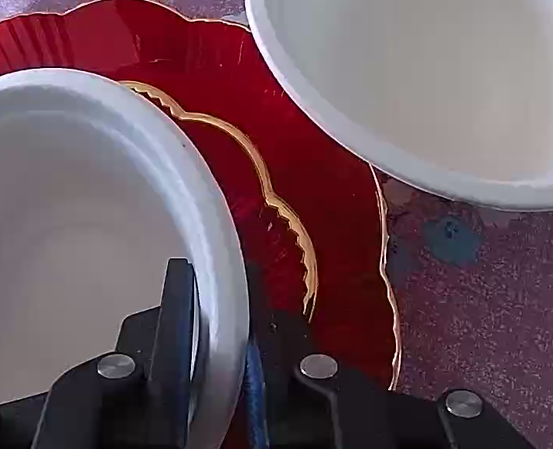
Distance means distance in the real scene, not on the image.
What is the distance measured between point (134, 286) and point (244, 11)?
5.14 inches

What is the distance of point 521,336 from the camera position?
0.475ft

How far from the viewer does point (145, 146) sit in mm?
113

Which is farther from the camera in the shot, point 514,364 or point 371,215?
point 514,364

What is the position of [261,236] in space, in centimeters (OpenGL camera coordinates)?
(-0.4, -0.4, -13.6)

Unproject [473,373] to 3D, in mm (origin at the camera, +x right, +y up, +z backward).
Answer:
(66, -50, -142)

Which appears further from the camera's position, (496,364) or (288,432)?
(496,364)

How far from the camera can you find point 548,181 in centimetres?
11.0

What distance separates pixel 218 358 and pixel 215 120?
0.262 ft

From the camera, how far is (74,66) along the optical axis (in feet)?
0.51

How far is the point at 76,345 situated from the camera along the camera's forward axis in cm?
14.8

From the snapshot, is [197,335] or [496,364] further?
[496,364]

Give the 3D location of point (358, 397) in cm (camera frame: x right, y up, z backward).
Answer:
(1.5, -3.0, -7.8)

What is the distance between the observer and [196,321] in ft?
0.33

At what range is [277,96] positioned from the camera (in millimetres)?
136

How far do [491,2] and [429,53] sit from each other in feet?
0.13

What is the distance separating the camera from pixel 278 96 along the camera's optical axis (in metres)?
0.14

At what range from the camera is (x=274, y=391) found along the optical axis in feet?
0.27

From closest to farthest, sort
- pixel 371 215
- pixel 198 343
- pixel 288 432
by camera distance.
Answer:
pixel 288 432, pixel 198 343, pixel 371 215

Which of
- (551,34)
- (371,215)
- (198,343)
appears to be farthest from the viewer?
(551,34)

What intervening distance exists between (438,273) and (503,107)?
0.07m

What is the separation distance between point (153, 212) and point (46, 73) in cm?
5.2

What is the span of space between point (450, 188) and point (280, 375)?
0.193 feet
